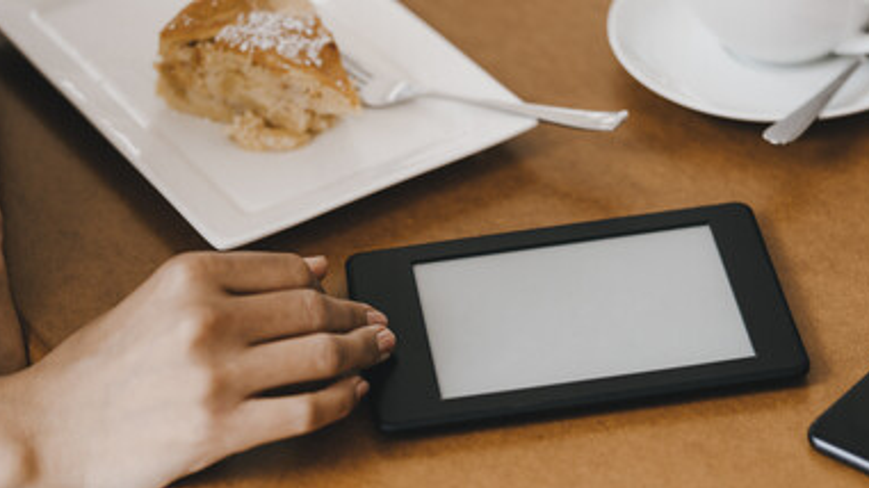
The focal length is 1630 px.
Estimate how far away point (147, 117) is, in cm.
73.8
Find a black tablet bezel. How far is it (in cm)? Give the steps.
Pixel: (416, 363)
Edges: (398, 340), (785, 304)
Size in the image = sqrt((785 - 398)^2 + (340 - 304)^2) = 389 px
True size: about 14.9 cm
Depth = focal length * true size / size in the image = 1630 * 14.9 / 389 = 62.4 cm
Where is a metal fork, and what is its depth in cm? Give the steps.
Pixel: (407, 90)
Edges: (345, 69), (619, 124)
Size in the image = sqrt((619 - 345)^2 + (124 - 69)^2) = 279 px
True size: about 12.7 cm
Depth = focal length * true size / size in the image = 1630 * 12.7 / 279 = 74.2 cm
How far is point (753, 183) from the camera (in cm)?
71.4
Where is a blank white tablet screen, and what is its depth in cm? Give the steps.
Pixel: (578, 313)
Edges: (427, 327), (733, 295)
Size in the image = sqrt((733 - 427)^2 + (327 - 295)^2) = 308 px
True size: about 12.0 cm
Depth = focal length * true size / size in the image = 1630 * 12.0 / 308 = 63.5 cm
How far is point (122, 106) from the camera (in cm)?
74.3
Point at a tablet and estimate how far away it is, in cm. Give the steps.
Pixel: (575, 318)
Edges: (398, 336), (781, 295)
Size in the image = sqrt((781 - 398)^2 + (336 - 295)^2) = 385 px
True size: about 15.0 cm
Depth = focal length * true size / size in the image = 1630 * 15.0 / 385 = 63.5 cm
